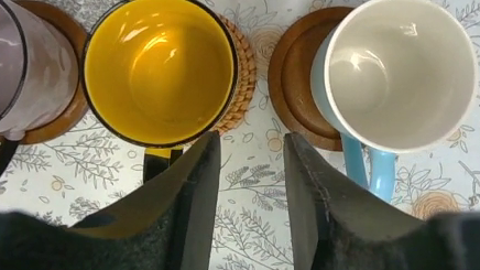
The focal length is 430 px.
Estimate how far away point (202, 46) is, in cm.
32.1
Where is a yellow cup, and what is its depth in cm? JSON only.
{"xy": [160, 56], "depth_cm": 32.3}
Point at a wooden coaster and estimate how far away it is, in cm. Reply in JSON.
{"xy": [55, 17], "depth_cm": 32.6}
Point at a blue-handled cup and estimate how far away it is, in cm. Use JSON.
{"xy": [395, 69], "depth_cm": 31.4}
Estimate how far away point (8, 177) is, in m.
0.327
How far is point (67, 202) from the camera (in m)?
0.327
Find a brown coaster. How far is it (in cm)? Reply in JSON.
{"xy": [297, 45], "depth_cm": 32.5}
